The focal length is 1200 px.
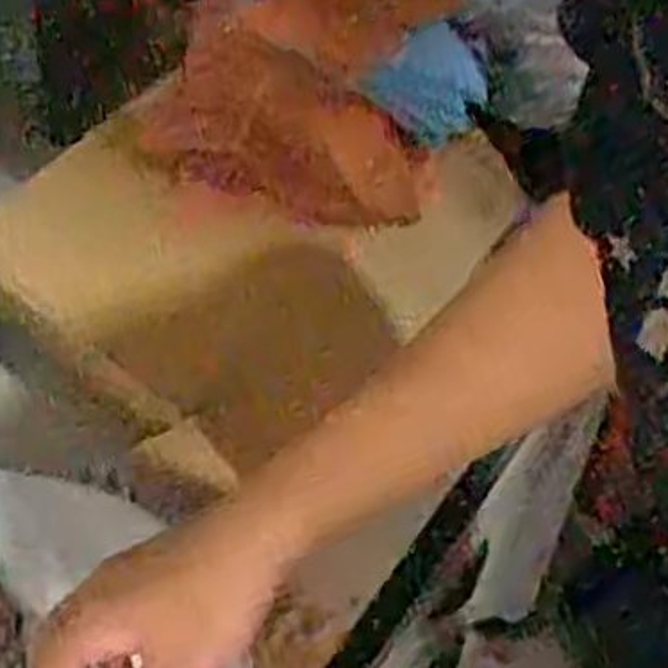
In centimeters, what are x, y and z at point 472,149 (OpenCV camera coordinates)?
(9.3, -12.5, 80.2)

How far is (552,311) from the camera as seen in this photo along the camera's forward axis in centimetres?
52.2

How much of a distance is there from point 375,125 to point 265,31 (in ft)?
0.30

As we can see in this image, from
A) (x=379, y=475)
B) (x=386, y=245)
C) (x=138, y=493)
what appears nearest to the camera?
(x=379, y=475)

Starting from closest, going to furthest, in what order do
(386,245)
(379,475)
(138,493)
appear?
(379,475) < (138,493) < (386,245)

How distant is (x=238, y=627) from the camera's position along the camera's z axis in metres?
0.52

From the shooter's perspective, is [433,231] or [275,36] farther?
[433,231]

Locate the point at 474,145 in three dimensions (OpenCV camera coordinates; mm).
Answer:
(94, -127, 800)

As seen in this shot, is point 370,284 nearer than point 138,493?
No

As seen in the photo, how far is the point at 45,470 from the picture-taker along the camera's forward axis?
28.67 inches

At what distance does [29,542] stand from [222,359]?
19.2 cm

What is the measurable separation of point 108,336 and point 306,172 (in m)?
0.17

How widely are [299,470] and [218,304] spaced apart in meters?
0.28

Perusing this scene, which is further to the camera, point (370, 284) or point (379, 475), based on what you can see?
point (370, 284)

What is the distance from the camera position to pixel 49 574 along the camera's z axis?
0.68 metres

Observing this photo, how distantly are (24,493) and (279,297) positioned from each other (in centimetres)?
21.2

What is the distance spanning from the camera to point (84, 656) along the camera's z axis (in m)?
0.54

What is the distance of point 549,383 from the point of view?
528mm

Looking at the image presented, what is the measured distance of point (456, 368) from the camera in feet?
1.74

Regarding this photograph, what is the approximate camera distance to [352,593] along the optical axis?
0.72 metres

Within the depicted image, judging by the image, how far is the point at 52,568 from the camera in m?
0.68

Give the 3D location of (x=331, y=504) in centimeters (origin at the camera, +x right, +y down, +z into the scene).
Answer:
(-0.1, 7.4, 52.8)

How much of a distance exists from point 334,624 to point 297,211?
0.849 feet
